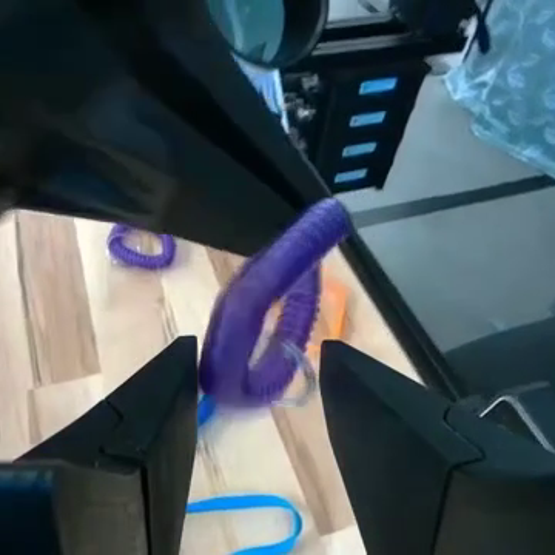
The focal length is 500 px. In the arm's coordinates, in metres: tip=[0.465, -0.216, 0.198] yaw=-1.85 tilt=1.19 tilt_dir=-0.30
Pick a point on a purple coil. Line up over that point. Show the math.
Purple coil: pixel (279, 275)
Spot straight below the gripper: (258, 369)
Gap right in the image ≈ 0.001 m
Gap up in the image ≈ 0.000 m
Image right, in the arm's axes = (cos(yaw), sin(yaw)) = (cos(-1.85), sin(-1.85)) = (-0.276, -0.961)
Image up, in the arm's axes = (-sin(yaw), cos(yaw)) = (0.961, -0.276)
Move = gap right × image right + gap up × image up = 0.001 × (-0.276, -0.961) + 0.000 × (0.961, -0.276) = (0.000, -0.001) m
New position = tip + move = (0.465, -0.216) + (0.000, -0.001) = (0.465, -0.217) m
Distance to move = √(0.000² + (-0.001)²) = 0.001 m
Already lined up (within 0.02 m)? 0.001 < 0.02, so yes
